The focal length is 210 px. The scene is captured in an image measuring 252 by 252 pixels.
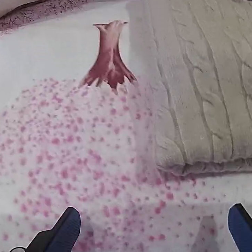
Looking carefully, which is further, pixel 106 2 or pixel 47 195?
pixel 106 2

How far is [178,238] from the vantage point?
9.7cm

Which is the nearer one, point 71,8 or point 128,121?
point 128,121

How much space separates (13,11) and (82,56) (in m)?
0.132

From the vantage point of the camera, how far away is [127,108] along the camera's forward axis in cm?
13.4

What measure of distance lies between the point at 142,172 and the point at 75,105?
0.197 ft

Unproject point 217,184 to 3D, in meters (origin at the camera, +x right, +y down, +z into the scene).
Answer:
(0.053, 0.033, 0.111)

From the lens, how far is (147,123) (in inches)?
5.07

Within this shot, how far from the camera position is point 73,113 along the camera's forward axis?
13.0cm

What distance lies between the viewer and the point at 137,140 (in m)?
0.123

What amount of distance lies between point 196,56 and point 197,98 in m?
0.025

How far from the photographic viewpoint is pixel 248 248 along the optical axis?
2.67 inches

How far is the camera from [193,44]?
0.111 metres

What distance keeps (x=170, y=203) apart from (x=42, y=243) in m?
0.068

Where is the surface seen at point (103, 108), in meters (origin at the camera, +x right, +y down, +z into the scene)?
(-0.014, -0.011, 0.133)

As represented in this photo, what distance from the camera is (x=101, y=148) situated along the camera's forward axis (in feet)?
0.393

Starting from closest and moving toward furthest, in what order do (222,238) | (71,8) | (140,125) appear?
(222,238) < (140,125) < (71,8)

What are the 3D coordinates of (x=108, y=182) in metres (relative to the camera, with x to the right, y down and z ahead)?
(-0.009, 0.030, 0.111)

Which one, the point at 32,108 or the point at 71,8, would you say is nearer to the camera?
the point at 32,108

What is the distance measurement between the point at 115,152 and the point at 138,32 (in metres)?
0.110

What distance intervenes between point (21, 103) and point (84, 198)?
7.7 centimetres

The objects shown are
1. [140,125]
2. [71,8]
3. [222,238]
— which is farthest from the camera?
[71,8]

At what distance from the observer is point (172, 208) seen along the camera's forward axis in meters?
0.105
